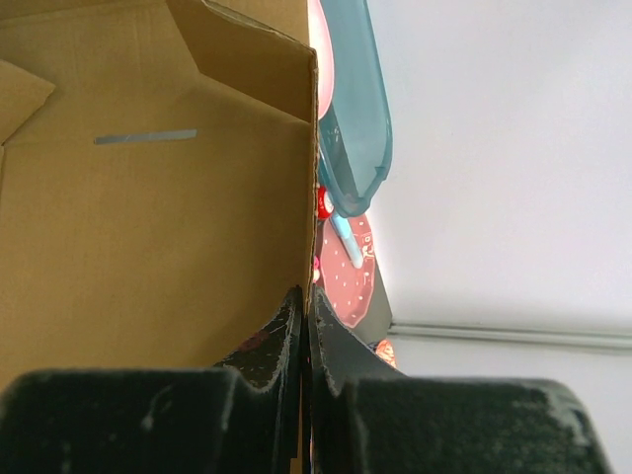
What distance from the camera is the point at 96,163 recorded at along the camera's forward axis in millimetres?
197

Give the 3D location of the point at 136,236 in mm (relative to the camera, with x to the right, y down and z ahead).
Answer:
(-88, -2, 190)

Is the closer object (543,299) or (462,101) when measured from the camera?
(462,101)

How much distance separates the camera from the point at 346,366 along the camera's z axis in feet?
0.250

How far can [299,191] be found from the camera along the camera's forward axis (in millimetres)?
177

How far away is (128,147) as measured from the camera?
0.195 metres

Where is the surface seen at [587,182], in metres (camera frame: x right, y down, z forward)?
(0.391, -0.084, 0.551)

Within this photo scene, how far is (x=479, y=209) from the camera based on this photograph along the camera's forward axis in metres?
0.638

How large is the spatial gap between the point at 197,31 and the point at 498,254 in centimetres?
63.9

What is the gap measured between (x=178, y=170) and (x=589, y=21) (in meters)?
0.519

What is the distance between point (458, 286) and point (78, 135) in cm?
68.9

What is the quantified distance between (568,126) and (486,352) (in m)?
0.431

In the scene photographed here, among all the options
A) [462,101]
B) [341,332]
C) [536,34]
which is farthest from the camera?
[462,101]

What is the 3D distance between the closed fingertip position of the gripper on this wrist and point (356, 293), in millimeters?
483

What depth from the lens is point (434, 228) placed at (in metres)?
0.689

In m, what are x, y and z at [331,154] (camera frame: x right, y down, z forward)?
(0.023, -0.128, 0.578)

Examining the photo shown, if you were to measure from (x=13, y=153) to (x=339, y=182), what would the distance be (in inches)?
16.80

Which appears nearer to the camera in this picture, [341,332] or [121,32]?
[341,332]

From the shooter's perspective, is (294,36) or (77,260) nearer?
(294,36)

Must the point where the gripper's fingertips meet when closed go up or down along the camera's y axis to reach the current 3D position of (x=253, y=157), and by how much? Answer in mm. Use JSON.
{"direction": "up", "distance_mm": 60}

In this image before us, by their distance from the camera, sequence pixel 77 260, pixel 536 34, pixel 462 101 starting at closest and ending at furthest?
pixel 77 260 < pixel 536 34 < pixel 462 101

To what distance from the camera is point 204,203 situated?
18.7 cm

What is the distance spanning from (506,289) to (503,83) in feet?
1.211

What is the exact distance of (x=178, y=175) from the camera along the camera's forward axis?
0.191 metres

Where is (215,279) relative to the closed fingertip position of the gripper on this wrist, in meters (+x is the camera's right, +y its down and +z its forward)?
(-0.043, -0.002, 0.033)

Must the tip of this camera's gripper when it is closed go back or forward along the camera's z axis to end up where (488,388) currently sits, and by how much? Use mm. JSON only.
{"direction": "back", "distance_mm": 116}

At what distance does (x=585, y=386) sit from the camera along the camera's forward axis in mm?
623
